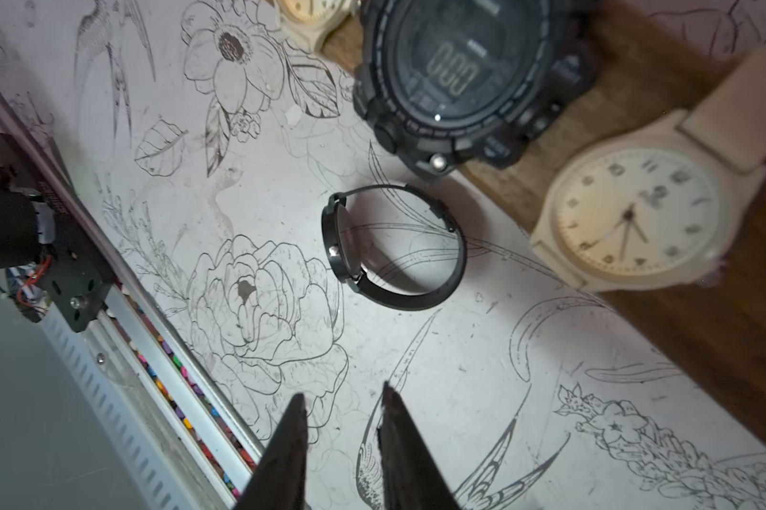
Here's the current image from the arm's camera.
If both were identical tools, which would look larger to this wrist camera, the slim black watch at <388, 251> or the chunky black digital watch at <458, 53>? the chunky black digital watch
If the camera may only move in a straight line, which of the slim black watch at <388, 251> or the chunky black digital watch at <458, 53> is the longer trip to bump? the slim black watch
